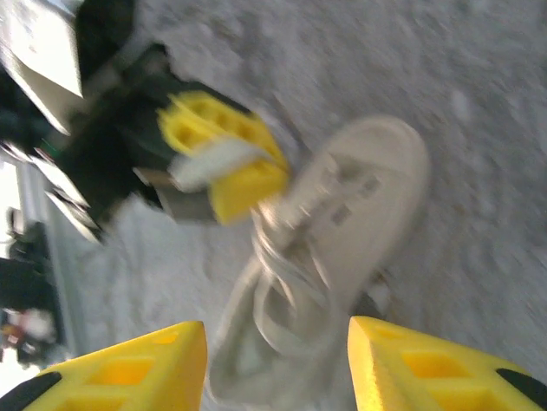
> distance from the spot at pixel (59, 48) to the white label at (39, 42)?
around 0.9 cm
> Where along the depth axis is the white label at (39, 42), counting from the camera?
around 12.2 cm
> From the camera, how far is the spot at pixel (400, 316)?
around 25.6 cm
> quick check: the spot at pixel (140, 299) or the spot at pixel (59, 48) closer to cam?
the spot at pixel (59, 48)
> how far between the spot at pixel (400, 316) and the spot at pixel (22, 15)
around 27.4 cm
> Estimate how far from the lens the spot at pixel (22, 15) is.
around 11.5 cm
> What is the depth value of the spot at pixel (53, 215)?
around 49.5 cm
> What's the distance to the spot at pixel (451, 316) from the camera position?
around 24.1 cm
